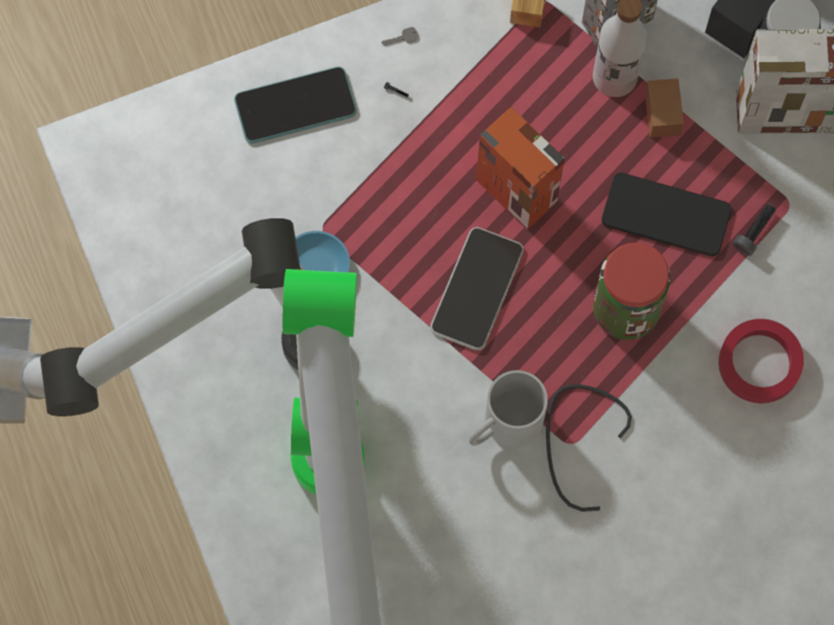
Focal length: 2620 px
(1) What's the distance between the key seen at (405,37) and the box seen at (519,168), in m?
Solution: 0.33 m
(2) What's the distance between the phone seen at (476,289) and the point at (598,404), in m?
Solution: 0.22 m
(3) What's the distance between the point at (783,15) and the point at (662,102), in m?
Solution: 0.19 m
(4) What's the distance between the point at (608,194) and the point at (723,46), in m?
Solution: 0.27 m
(5) What's the distance between the point at (92,122) and the point at (450,287), in m?
Solution: 0.53 m
